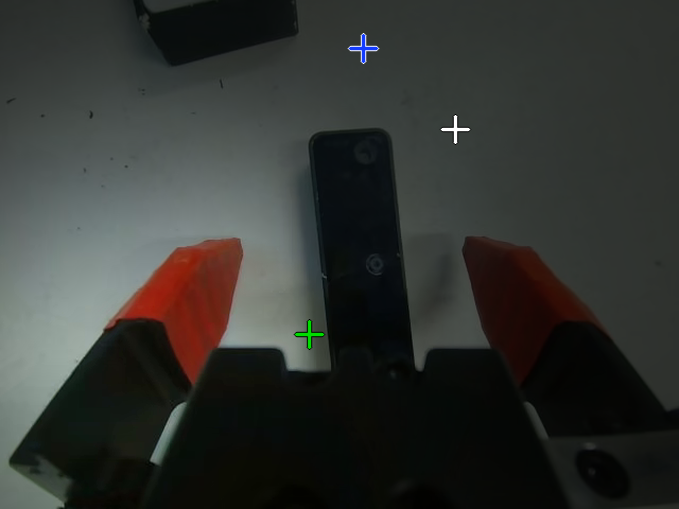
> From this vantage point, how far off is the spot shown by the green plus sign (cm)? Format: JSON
{"answer_cm": 12.1}
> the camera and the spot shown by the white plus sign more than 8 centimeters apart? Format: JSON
{"answer": true}
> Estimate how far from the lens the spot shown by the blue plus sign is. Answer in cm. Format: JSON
{"answer_cm": 12.1}
